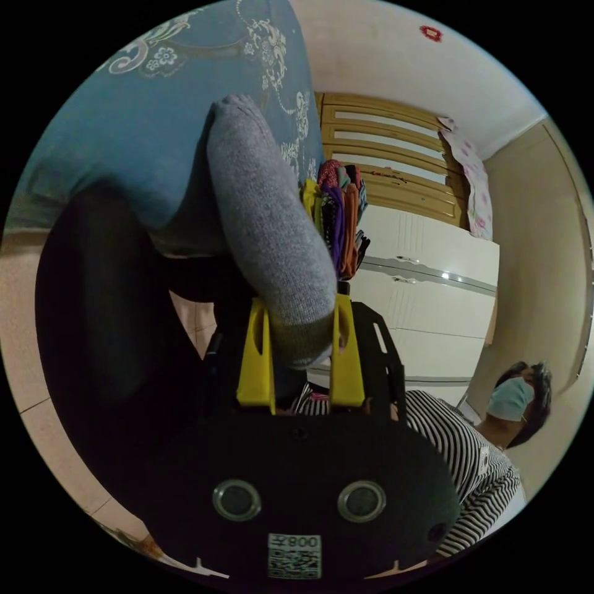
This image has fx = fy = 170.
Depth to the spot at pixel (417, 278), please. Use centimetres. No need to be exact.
136 centimetres
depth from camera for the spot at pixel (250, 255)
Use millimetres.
84 millimetres
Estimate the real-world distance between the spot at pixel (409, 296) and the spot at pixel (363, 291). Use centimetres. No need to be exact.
45 centimetres
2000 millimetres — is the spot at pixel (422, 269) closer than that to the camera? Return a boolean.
true
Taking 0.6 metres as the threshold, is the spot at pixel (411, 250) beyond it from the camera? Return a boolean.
true
